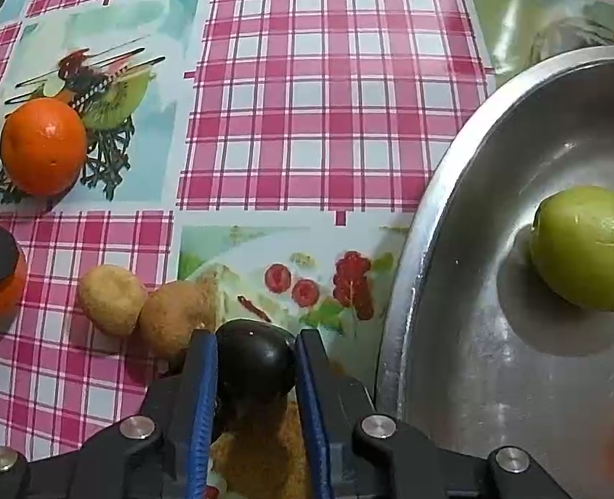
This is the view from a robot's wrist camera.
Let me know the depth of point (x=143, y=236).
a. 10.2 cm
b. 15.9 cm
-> b. 15.9 cm
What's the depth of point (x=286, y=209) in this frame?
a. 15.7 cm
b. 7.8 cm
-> a. 15.7 cm
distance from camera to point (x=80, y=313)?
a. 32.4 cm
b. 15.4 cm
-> b. 15.4 cm
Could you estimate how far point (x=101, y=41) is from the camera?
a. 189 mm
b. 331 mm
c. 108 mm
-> a. 189 mm
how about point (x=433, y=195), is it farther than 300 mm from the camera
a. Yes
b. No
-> b. No
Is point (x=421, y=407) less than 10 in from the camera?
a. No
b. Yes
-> b. Yes
